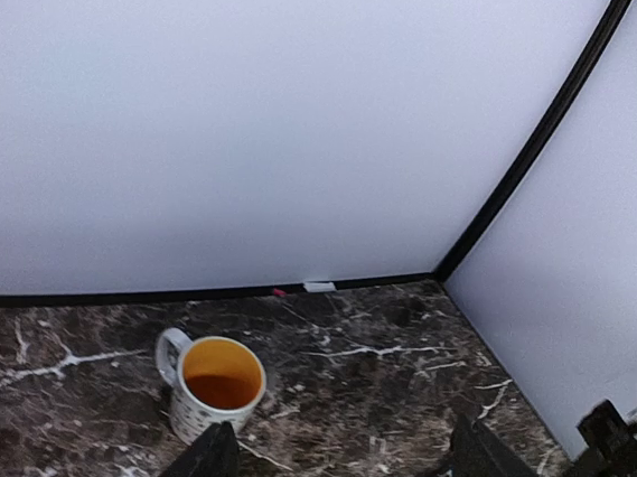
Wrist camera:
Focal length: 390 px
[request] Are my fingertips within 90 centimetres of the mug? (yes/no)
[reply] Yes
